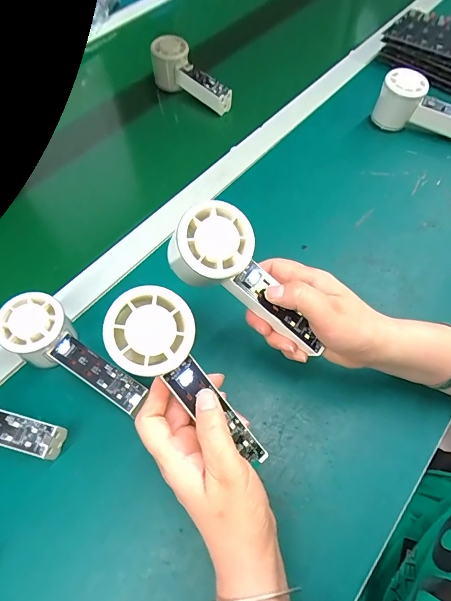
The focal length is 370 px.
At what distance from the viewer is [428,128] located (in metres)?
0.521

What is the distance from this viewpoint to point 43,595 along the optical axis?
27.9 centimetres

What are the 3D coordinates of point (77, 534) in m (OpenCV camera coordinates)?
(-0.118, 0.188, 0.298)

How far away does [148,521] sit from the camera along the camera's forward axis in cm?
30.3

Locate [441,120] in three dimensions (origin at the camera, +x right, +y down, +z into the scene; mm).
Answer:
(294, -245, 505)

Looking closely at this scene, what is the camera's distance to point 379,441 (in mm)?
330

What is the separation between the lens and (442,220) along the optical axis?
0.453 m

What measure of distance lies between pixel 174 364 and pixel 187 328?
0.084 feet

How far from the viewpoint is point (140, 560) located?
0.290 metres

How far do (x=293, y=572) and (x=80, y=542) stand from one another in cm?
16.8

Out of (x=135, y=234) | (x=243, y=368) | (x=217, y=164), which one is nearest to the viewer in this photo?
(x=243, y=368)

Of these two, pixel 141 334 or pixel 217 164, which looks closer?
pixel 141 334

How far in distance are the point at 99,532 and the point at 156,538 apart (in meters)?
0.046

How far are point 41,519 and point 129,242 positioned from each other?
288 millimetres

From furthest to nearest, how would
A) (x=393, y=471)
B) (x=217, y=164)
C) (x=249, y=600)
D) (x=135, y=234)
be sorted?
(x=217, y=164) → (x=135, y=234) → (x=393, y=471) → (x=249, y=600)

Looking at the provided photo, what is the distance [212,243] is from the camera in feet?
0.891

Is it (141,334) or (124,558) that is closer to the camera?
(141,334)

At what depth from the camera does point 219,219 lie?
0.274 m

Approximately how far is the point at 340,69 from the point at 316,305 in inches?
22.67

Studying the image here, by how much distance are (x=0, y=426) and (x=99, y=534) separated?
0.120 m

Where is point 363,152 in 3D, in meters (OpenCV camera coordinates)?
(0.189, -0.203, 0.509)

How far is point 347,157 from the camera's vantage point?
0.497 metres

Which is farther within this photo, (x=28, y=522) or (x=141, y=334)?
(x=28, y=522)
